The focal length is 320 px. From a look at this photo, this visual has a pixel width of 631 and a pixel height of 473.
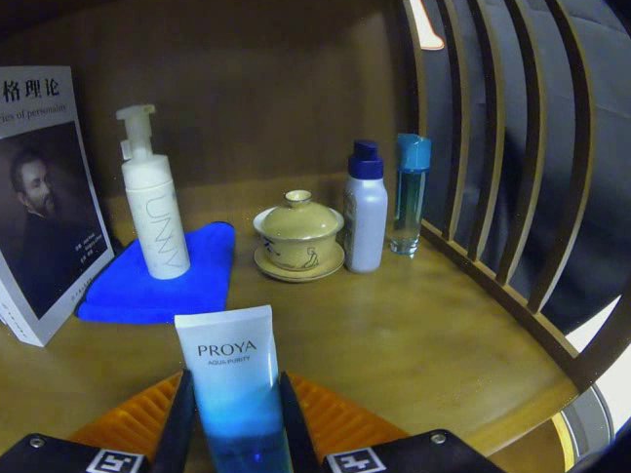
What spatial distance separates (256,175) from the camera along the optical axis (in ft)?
1.178

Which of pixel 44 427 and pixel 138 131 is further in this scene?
pixel 138 131

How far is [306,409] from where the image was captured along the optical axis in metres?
0.105

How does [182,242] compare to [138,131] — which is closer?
[138,131]

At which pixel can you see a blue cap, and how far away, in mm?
[366, 161], 269 mm

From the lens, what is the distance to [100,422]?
7.2 cm

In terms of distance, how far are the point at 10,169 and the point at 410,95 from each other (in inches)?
16.91

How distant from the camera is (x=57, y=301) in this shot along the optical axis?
20.9 cm

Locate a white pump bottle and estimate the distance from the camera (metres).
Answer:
[154, 204], 0.239 metres

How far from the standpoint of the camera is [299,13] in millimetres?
276

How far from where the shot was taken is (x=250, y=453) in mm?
110

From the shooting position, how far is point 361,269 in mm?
311

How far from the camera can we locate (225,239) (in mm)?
338

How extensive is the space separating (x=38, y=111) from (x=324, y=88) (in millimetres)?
298

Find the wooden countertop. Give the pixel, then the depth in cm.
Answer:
(412,344), 22.8 cm

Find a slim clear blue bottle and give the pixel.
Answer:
(410,194)

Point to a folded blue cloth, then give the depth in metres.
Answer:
(159, 300), 0.236 metres

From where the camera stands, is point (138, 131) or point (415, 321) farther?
point (415, 321)

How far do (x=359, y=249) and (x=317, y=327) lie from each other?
9.6 centimetres

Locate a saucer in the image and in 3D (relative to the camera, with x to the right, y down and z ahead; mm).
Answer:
(298, 276), at (-14, 41, 286)

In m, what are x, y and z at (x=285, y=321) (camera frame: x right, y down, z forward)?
(-0.022, 0.079, 0.251)

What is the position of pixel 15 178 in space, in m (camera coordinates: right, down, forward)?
(-0.223, -0.054, 0.159)

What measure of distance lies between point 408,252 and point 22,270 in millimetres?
378
